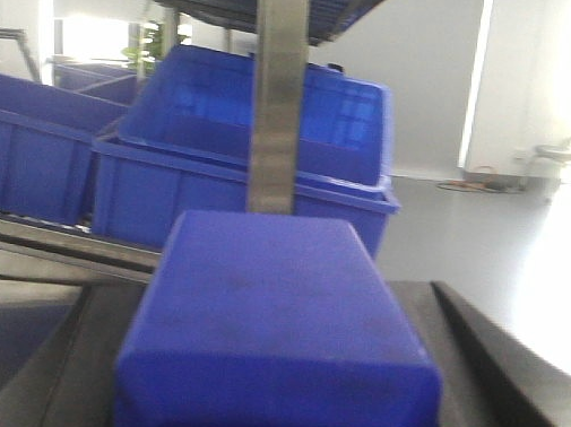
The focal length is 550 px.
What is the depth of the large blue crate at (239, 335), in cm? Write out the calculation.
Physical size ~ 3.8 cm
Edges: (127, 335), (415, 335)
Apparent size = 415 - 127 = 288 px
Depth = focal length * physical size / apparent size = 550 * 3.8 / 288 = 7.3 cm
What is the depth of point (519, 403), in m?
0.074
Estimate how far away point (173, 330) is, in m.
0.074
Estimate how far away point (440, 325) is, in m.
0.097
